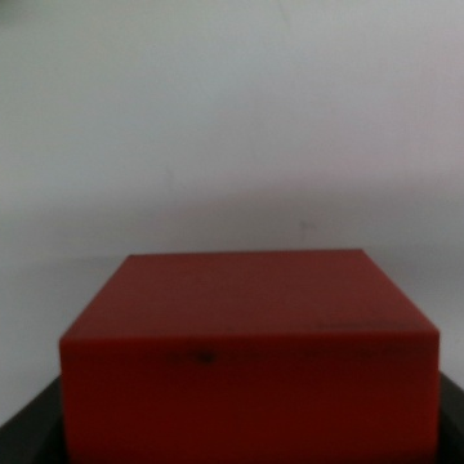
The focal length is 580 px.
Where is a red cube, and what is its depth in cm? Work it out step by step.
Pixel: (249, 367)
Edges: (61, 357), (438, 357)
Size in pixels = 438 - 61 = 377 px
Actual size ≈ 5.2 cm
Distance = focal length × actual size / size in pixels = 580 × 5.2 / 377 = 8.0 cm
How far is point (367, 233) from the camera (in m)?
0.12
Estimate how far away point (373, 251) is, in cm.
12.3
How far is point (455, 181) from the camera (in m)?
0.12
